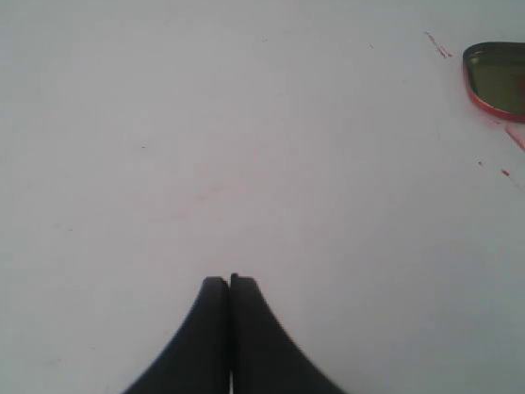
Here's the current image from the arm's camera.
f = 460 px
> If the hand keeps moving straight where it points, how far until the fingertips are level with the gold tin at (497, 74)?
Close to 27 centimetres.
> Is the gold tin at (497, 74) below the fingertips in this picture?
No.
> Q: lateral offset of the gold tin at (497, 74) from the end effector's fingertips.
About 21 centimetres to the right, I think.
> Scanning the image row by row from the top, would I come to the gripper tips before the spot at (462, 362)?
Yes.
